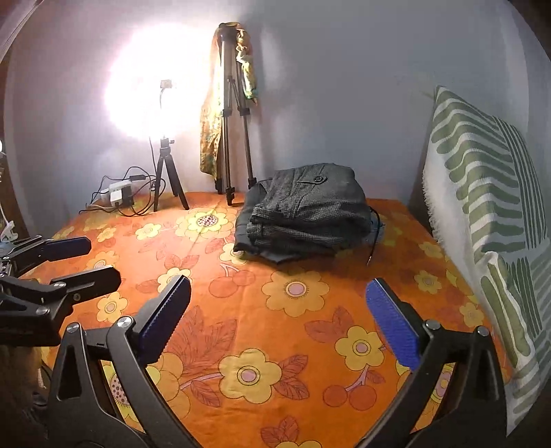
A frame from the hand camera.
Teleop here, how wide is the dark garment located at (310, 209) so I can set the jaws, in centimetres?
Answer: 25.0 cm
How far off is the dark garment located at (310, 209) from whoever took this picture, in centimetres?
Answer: 35.9 cm
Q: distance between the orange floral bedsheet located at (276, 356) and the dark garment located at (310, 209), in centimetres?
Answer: 23.7 cm
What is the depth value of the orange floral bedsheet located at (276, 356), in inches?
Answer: 8.8 in
